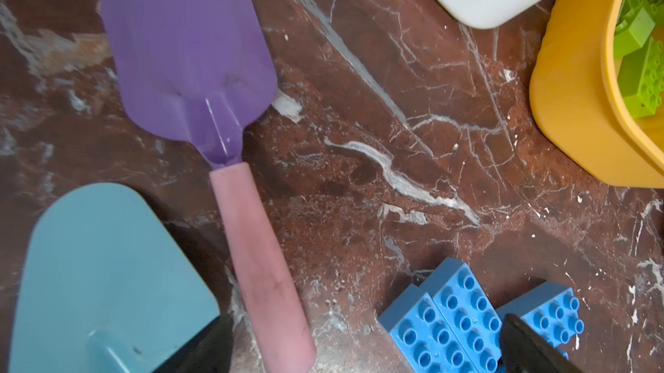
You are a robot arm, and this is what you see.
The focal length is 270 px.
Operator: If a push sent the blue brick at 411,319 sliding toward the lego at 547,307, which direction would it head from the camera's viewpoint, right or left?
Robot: right
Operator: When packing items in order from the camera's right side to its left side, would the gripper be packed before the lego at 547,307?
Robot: no
